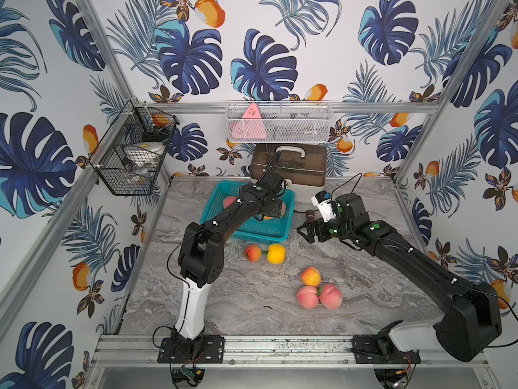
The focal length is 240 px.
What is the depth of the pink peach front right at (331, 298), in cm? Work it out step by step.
Edge pixels: (322, 289), (340, 306)
Actual size ≈ 7.9 cm
Size in pixels = √((340 - 322)² + (306 - 289)²) = 25 px
Distance from the camera = focal length × actual size / size in pixels = 240 × 7.9 / 25 = 75.8 cm
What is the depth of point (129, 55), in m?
0.819
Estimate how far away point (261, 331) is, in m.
0.796
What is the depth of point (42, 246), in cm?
54.9
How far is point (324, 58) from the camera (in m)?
0.830
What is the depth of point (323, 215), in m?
0.727
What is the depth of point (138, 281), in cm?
91.4
